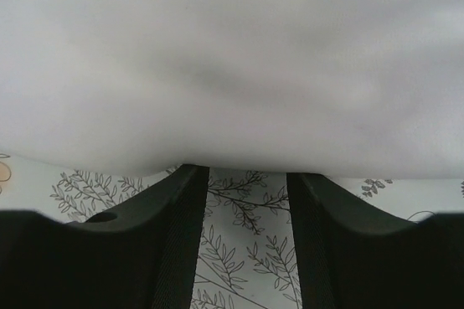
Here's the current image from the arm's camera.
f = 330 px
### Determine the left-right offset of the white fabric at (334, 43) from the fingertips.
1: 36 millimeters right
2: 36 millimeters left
1: 36 millimeters right

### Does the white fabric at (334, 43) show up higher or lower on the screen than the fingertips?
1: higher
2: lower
1: higher

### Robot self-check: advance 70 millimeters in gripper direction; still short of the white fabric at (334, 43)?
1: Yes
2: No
2: No

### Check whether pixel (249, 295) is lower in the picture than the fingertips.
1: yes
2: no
1: yes

